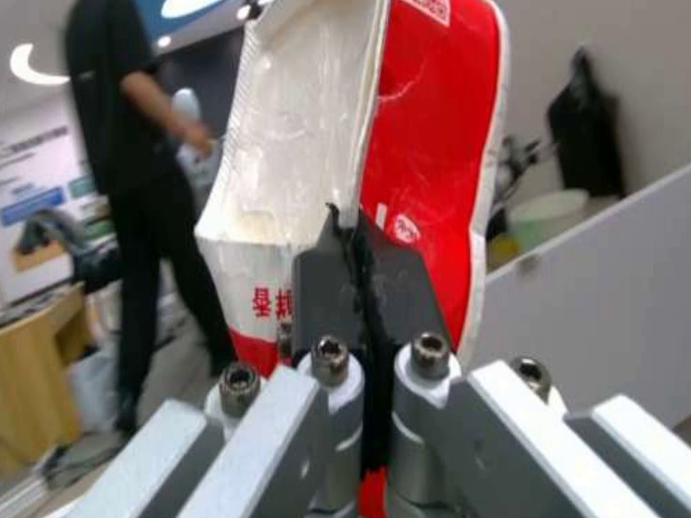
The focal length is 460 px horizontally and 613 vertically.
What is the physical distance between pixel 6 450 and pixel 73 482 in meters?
0.539

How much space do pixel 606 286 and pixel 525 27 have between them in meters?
1.198

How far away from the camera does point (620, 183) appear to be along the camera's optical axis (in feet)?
5.316

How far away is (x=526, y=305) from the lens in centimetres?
89.6

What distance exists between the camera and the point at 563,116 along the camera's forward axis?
1.745m

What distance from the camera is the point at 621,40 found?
5.012 ft

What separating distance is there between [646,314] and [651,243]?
0.112 m

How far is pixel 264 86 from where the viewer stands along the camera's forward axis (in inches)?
6.77

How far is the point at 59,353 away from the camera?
2066mm

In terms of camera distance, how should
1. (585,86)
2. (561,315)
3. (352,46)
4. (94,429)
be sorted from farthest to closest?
(94,429), (585,86), (561,315), (352,46)

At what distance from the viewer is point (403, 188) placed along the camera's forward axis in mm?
159

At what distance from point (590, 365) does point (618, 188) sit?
34.20 inches

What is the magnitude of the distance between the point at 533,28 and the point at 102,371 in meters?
2.205

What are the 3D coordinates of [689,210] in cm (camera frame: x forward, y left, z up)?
(101.9, -72.3, 7.8)

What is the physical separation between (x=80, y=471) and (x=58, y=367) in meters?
0.468

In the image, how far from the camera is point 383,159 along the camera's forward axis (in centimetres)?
15.7

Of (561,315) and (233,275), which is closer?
(233,275)

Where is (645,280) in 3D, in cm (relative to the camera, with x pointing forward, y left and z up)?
(99.3, -61.7, -3.2)

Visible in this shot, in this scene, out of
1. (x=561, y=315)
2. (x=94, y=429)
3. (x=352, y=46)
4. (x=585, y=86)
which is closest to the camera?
(x=352, y=46)

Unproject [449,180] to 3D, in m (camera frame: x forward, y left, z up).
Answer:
(0.164, -0.036, 0.021)

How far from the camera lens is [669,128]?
4.871 feet

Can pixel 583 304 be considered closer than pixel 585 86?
Yes

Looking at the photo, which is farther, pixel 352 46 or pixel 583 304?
pixel 583 304
